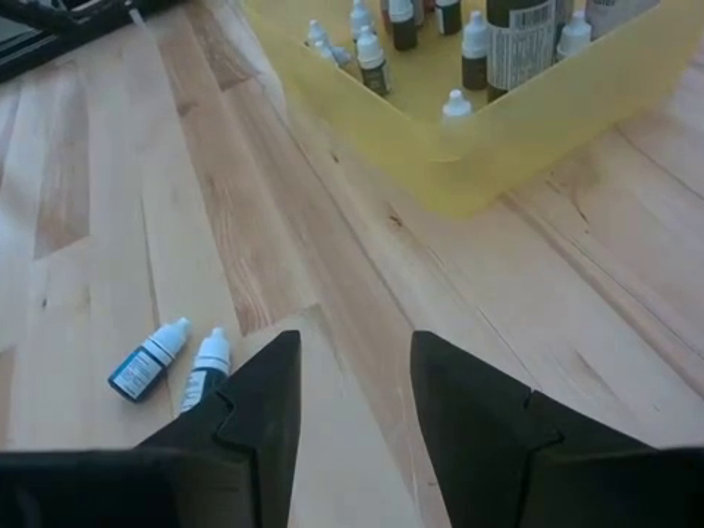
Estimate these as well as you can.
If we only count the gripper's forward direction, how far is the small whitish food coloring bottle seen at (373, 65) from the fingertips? 25.8 cm
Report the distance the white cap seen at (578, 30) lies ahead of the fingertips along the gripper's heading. 19.2 cm
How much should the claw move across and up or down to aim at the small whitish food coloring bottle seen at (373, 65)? 3.1 cm right, then 7.0 cm up
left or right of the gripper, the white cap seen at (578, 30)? right
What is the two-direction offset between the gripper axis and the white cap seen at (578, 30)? 13.5 cm right, then 8.6 cm up
